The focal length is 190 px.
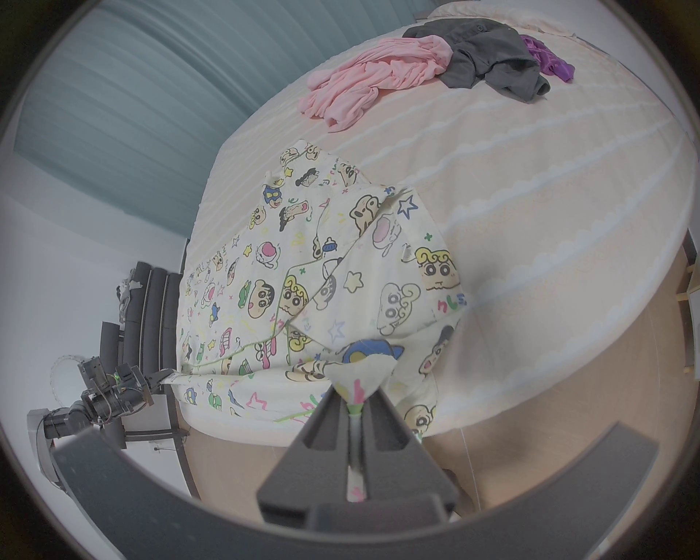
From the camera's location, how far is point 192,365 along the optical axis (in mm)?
319

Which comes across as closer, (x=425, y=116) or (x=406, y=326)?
(x=406, y=326)

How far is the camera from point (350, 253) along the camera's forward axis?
0.204 meters

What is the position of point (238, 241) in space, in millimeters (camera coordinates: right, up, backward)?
(-216, 74, -330)

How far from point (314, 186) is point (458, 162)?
0.642ft

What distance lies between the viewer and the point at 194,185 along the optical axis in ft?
4.371

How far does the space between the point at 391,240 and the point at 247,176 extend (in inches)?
18.88

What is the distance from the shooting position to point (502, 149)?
0.155 m

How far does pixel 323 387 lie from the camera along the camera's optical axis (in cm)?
16.3

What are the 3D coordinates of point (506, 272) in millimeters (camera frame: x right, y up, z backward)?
(133, 6, -131)

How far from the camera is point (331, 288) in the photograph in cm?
21.0

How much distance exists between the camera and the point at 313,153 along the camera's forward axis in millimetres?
306

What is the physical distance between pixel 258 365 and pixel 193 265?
0.473 m

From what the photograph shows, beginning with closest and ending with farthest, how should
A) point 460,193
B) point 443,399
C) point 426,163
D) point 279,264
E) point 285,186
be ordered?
point 443,399 < point 460,193 < point 426,163 < point 279,264 < point 285,186

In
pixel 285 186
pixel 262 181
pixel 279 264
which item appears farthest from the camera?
pixel 262 181

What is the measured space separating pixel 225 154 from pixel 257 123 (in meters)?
0.241

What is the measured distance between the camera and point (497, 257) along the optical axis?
13.8 centimetres

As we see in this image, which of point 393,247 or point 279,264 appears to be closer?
point 393,247

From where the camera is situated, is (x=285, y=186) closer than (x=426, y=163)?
No

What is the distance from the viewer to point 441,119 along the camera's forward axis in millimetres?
207

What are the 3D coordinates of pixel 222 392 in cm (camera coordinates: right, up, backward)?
(-20.1, -17.7, -23.6)

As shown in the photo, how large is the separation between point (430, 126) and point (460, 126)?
0.044m

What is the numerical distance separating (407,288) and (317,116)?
0.481m
